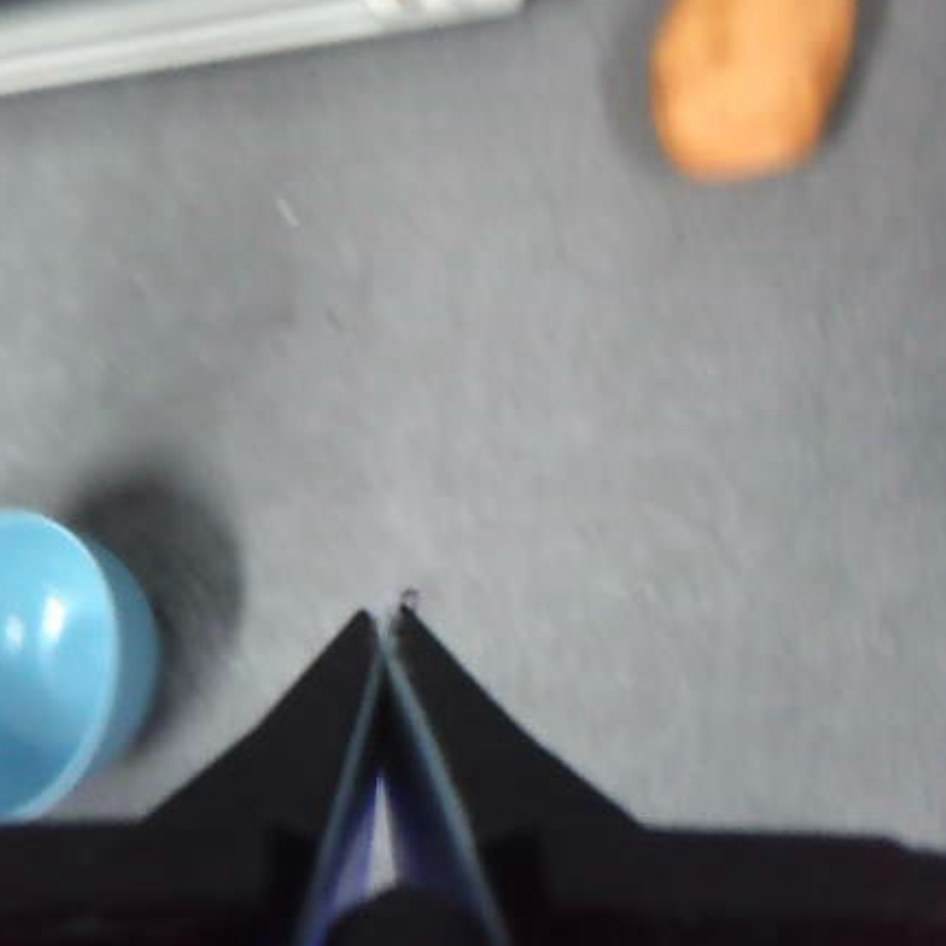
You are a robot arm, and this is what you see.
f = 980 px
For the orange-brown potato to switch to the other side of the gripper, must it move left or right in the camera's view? left
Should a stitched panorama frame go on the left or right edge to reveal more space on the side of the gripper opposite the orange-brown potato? left
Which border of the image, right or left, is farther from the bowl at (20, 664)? right
